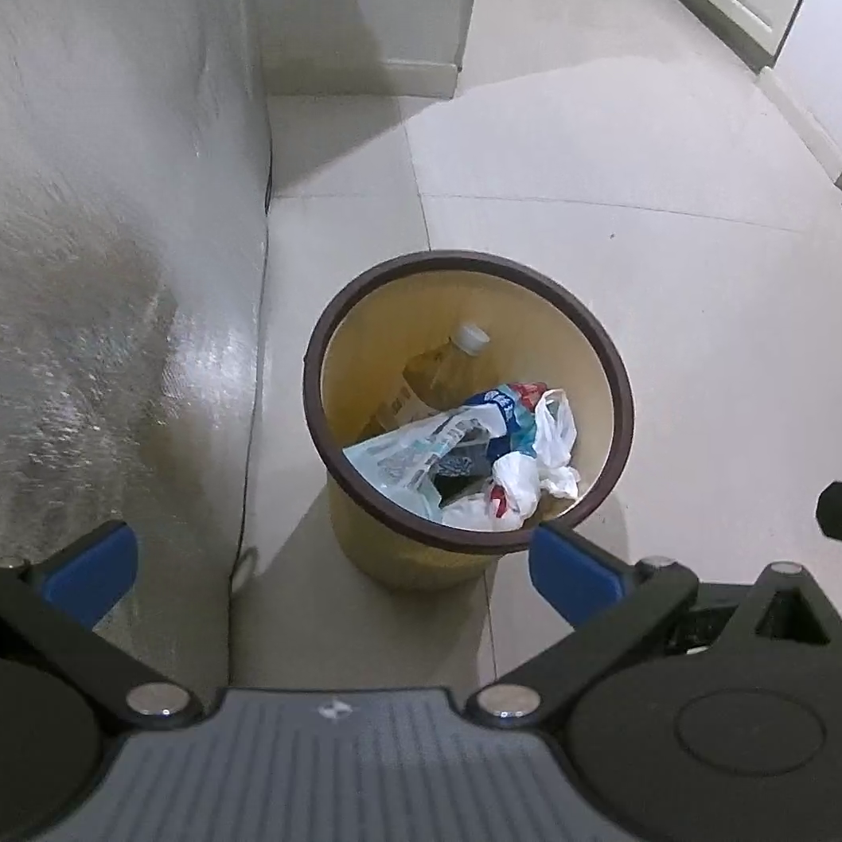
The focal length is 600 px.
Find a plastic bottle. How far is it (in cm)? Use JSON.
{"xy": [438, 380], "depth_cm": 53.5}
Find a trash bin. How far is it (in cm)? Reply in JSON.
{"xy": [403, 308], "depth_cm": 49.7}
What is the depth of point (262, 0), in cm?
85.7
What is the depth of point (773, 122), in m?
1.169
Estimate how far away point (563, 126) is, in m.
1.027
